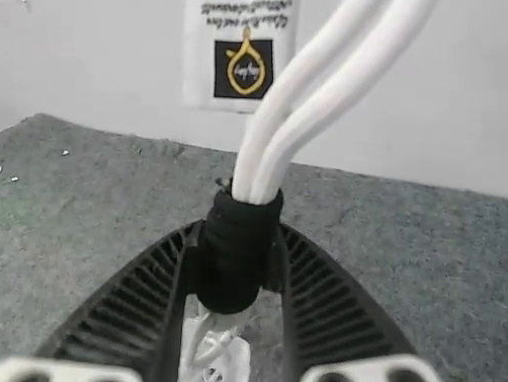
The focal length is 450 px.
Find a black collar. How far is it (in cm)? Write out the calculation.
Position in the image: (232, 265)
Edges: (199, 240), (269, 256)
Size in pixels = √((269 − 199)² + (256 − 240)²) = 72 px
Actual size ≈ 1.9 cm
Distance from the camera = focal length × actual size / size in pixels = 450 × 1.9 / 72 = 11.9 cm
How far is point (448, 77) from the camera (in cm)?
37.1
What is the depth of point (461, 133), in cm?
40.3
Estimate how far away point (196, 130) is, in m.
0.562
